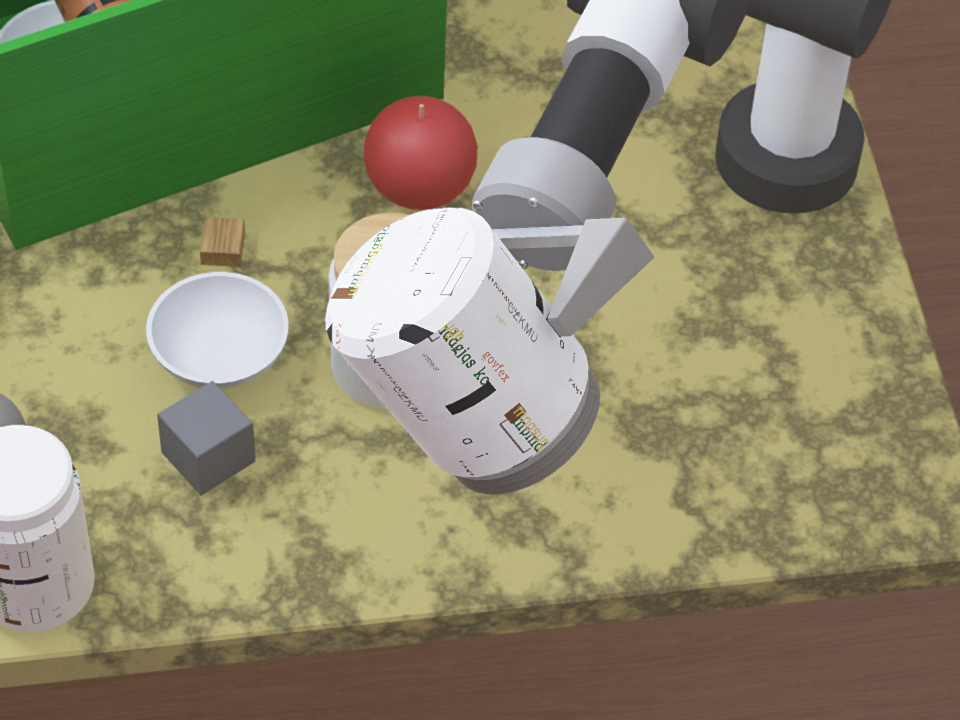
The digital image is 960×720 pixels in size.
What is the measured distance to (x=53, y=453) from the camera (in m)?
1.382

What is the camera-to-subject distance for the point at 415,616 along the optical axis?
1462 mm

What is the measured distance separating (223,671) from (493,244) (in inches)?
43.97

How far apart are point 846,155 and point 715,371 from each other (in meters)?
0.176

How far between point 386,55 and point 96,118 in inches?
7.79

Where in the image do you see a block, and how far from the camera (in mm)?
[222, 242], 1606 mm

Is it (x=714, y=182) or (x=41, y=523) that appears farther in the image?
(x=714, y=182)

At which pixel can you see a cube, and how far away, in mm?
[206,437], 1483 mm

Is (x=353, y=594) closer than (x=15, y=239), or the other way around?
(x=353, y=594)

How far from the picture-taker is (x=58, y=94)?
153.1cm

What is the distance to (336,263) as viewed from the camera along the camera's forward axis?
1.481 meters

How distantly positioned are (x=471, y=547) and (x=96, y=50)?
0.365m

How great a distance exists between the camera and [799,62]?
1571mm

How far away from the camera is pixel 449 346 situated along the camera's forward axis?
1.124 meters

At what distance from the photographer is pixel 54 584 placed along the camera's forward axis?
1411 mm

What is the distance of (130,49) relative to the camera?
5.026 ft

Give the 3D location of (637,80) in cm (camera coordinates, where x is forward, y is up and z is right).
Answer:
(124.7, 13.5, 7.6)

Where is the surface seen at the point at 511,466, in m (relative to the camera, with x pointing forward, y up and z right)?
(1.171, -0.048, 0.014)

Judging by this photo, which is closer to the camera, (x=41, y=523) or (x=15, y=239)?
(x=41, y=523)
